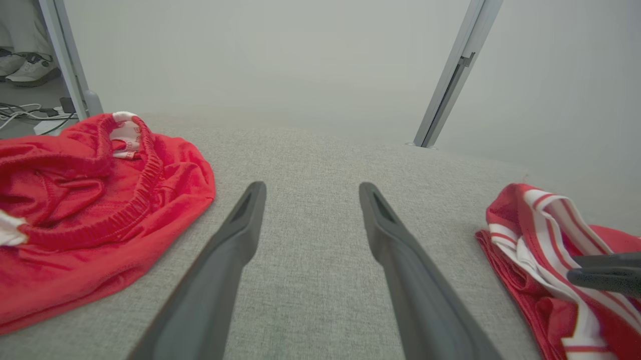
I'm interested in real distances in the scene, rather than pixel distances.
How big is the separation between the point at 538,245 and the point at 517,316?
5.6cm

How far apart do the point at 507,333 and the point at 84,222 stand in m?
0.323

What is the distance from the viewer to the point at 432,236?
0.229 m

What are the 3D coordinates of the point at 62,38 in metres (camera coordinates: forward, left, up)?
(0.611, 0.682, 0.366)

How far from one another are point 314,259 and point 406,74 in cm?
57.3

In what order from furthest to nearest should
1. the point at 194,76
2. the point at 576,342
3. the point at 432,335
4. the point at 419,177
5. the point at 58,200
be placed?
the point at 194,76 → the point at 419,177 → the point at 58,200 → the point at 576,342 → the point at 432,335

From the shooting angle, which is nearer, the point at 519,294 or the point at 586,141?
the point at 519,294

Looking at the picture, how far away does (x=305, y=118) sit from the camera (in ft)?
2.295

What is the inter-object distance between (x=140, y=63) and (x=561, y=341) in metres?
0.898

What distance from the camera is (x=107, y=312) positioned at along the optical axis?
0.478 feet

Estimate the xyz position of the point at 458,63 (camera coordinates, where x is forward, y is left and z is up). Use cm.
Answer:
(60.4, -34.7, 27.8)

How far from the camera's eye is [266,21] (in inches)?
22.40

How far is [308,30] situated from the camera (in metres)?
0.574

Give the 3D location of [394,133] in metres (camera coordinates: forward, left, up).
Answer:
(0.706, -0.215, 0.118)

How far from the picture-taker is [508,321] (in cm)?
17.3

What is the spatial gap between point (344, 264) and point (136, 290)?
0.474ft

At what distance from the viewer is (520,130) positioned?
669 mm

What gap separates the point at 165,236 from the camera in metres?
0.176

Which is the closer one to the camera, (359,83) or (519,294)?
(519,294)

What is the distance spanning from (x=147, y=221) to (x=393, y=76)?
61.0 centimetres

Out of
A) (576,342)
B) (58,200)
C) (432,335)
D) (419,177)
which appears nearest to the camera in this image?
(432,335)

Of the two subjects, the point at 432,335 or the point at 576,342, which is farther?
the point at 576,342

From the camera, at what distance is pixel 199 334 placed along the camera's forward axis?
0.177ft
